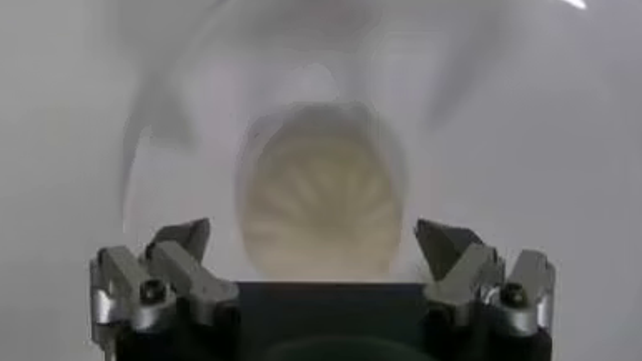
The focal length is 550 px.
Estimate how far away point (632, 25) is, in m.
0.280
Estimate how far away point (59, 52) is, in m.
0.279
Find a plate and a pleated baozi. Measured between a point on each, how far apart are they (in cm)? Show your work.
Plate: at (566, 143), depth ~ 29.1 cm
Pleated baozi: at (320, 190), depth ~ 27.9 cm
Offset across the image ~ 13.3 cm
Depth offset = 29.1 - 27.9 = 1.2 cm
Distance = sqrt(offset across the image**2 + depth offset**2) = sqrt(13.3**2 + 1.2**2) = 13.4 cm
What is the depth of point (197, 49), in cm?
26.5
